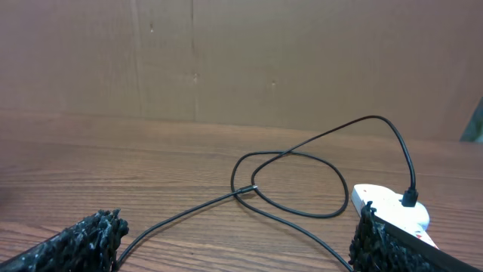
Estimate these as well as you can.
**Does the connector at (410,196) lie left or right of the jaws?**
That's right.

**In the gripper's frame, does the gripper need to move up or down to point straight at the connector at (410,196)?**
Move the gripper down.

